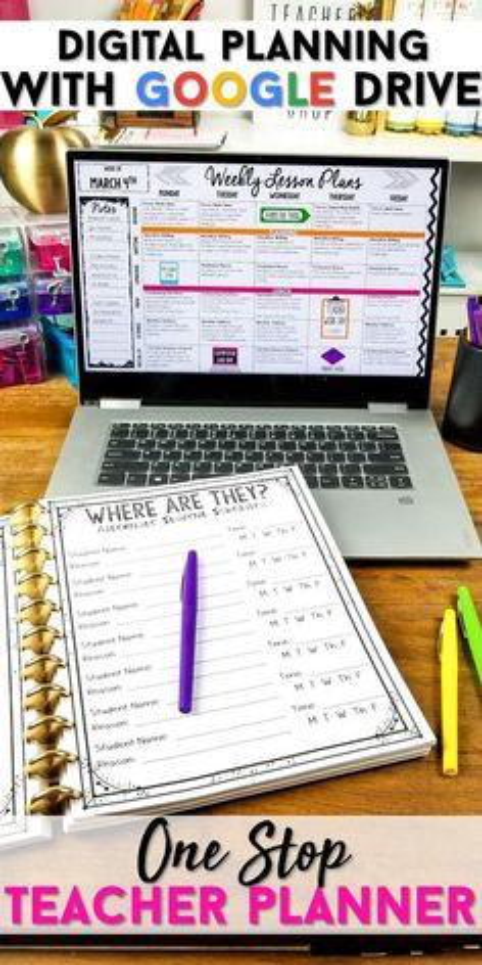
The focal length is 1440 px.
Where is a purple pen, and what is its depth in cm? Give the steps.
Pixel: (188, 630)
Endpoints: (184, 712), (190, 550)
Span in the image = √((190 - 184)² + (712 - 550)²) = 162 px
True span ≈ 11.4 cm
Depth = focal length × true span / span in the image = 1440 × 11.4 / 162 = 101.3 cm
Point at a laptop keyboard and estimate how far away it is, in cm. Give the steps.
Pixel: (254, 454)
Endpoints: (107, 450), (401, 454)
Span in the image = √((401 - 107)² + (454 - 450)²) = 294 px
True span ≈ 25.6 cm
Depth = focal length × true span / span in the image = 1440 × 25.6 / 294 = 125.4 cm
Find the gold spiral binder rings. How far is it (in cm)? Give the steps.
Pixel: (39, 663)
Endpoints: (27, 503), (52, 810)
Span in the image = √((52 - 27)² + (810 - 503)²) = 308 px
True span ≈ 20.9 cm
Depth = focal length × true span / span in the image = 1440 × 20.9 / 308 = 97.7 cm
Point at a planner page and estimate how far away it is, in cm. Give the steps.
Pixel: (246, 645)
Endpoints: (50, 506), (393, 759)
Span in the image = √((393 - 50)² + (759 - 506)²) = 426 px
True span ≈ 29.0 cm
Depth = focal length × true span / span in the image = 1440 × 29.0 / 426 = 98.0 cm
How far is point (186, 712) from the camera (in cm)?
93.6
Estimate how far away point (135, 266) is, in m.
1.294
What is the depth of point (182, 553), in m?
1.075
